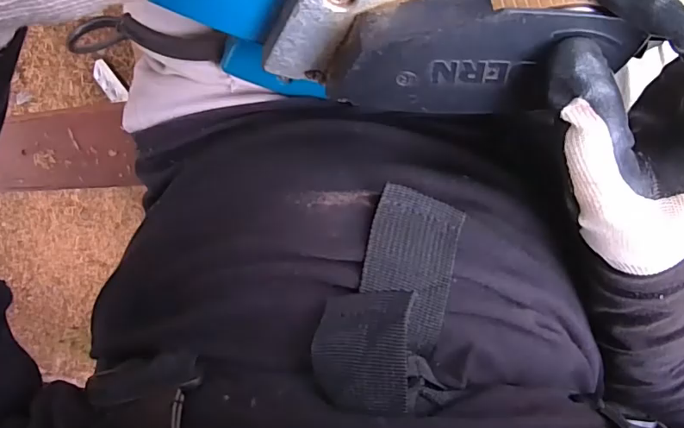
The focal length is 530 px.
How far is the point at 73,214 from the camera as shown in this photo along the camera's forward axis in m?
1.659

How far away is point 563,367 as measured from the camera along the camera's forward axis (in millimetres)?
230

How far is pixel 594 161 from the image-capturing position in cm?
15.5

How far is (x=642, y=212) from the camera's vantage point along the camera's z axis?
0.163 meters

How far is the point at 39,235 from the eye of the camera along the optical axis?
1.747 m

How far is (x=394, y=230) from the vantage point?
8.34 inches

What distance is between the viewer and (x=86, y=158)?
0.516 meters
